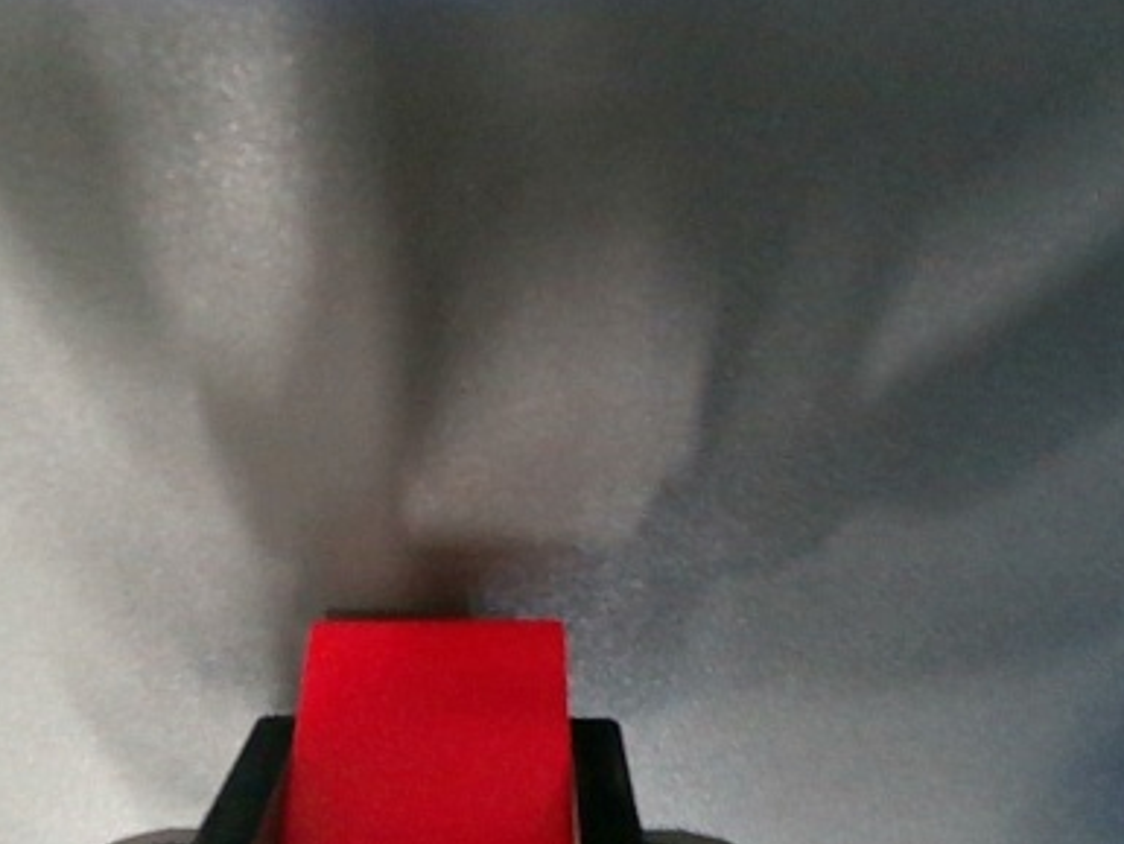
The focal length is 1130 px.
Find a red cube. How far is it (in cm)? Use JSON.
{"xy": [430, 804], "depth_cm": 13.0}
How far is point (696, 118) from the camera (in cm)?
9.8
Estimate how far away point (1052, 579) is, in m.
0.146
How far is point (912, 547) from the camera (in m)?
0.142
